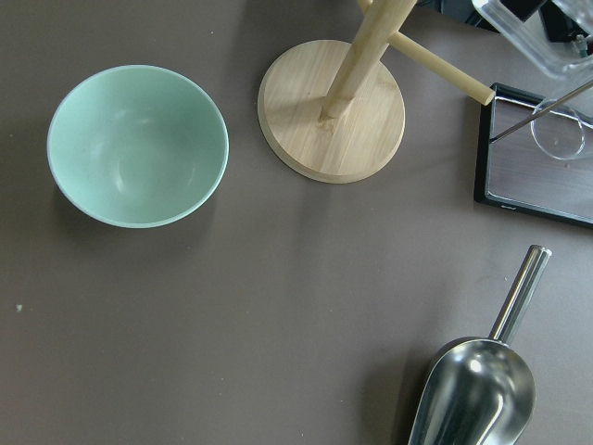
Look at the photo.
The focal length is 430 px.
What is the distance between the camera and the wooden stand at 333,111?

Roughly 40.7 centimeters

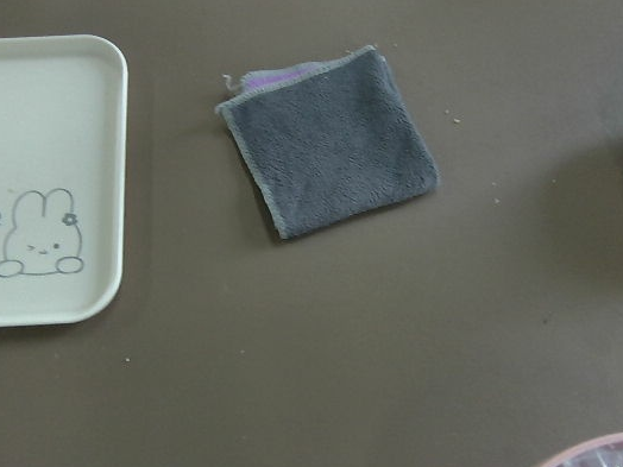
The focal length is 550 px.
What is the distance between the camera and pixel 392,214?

Roughly 40.6 centimeters

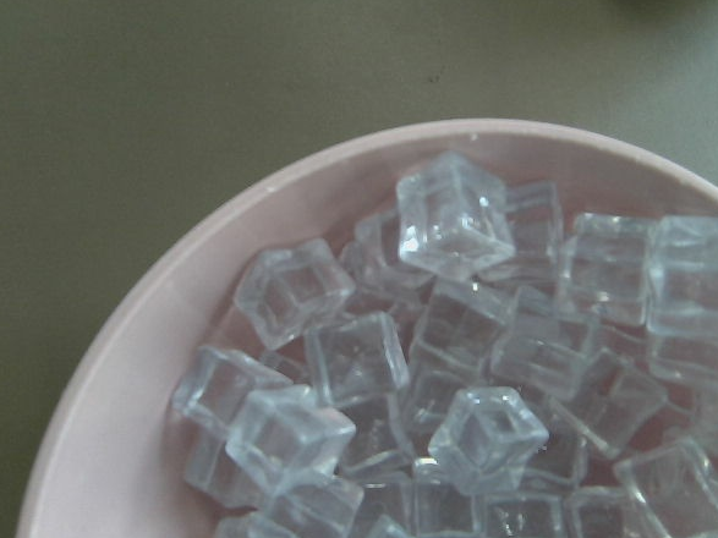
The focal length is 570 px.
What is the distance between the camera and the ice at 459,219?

Roughly 13.2 centimeters

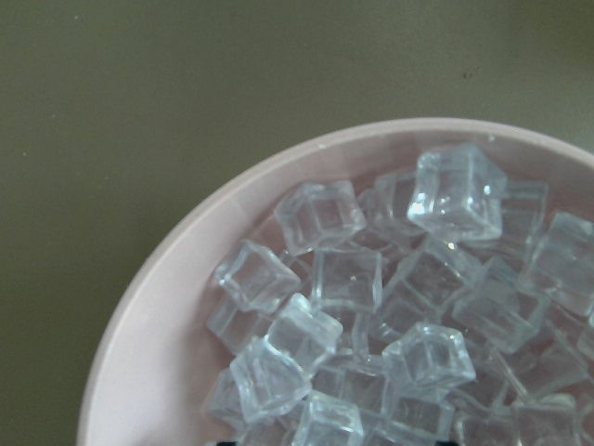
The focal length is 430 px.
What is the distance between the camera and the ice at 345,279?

Roughly 16.4 centimeters

